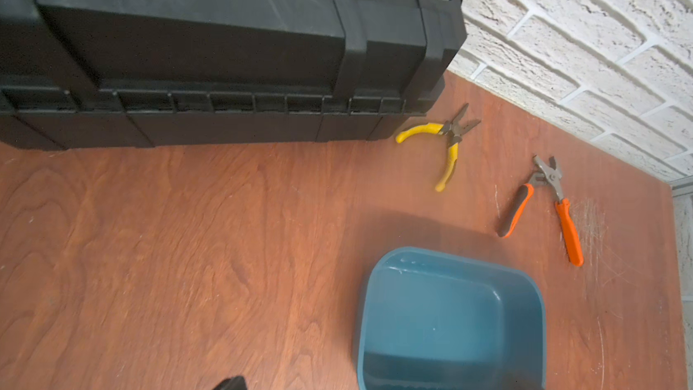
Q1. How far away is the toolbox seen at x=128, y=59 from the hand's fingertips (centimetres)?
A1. Roughly 24.4 centimeters.

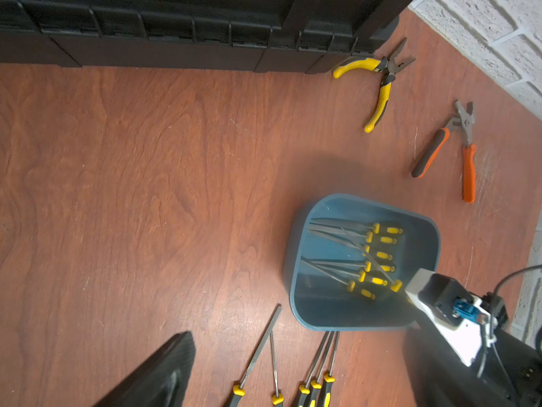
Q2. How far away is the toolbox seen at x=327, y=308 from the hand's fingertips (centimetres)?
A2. Roughly 25.2 centimeters.

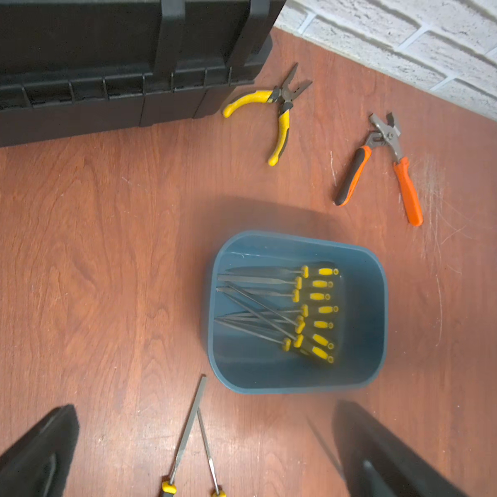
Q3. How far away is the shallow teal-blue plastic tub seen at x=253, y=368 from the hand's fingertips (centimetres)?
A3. Roughly 26.7 centimeters.

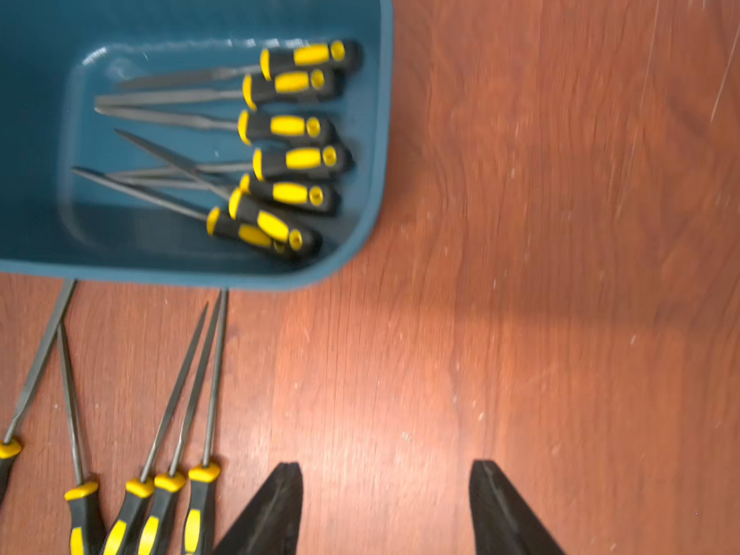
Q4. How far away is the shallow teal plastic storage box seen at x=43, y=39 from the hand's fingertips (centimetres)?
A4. Roughly 32.0 centimeters.

